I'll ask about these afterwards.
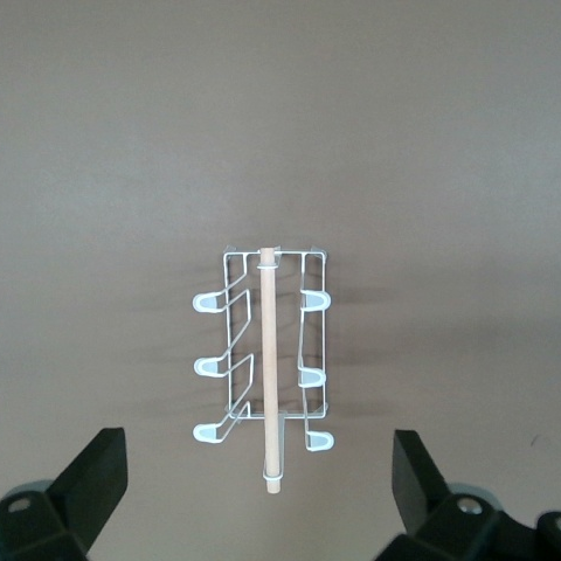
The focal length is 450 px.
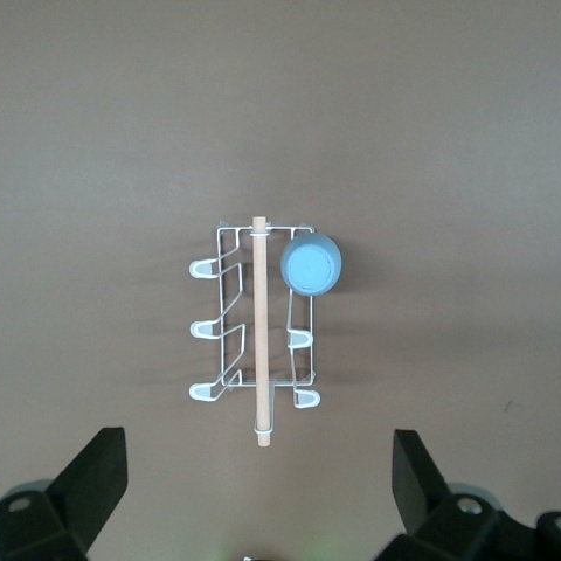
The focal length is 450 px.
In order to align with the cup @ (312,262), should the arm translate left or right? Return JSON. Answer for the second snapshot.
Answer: {"result": "right"}
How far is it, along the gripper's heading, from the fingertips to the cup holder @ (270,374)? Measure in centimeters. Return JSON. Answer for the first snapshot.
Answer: {"result_cm": 27.6}
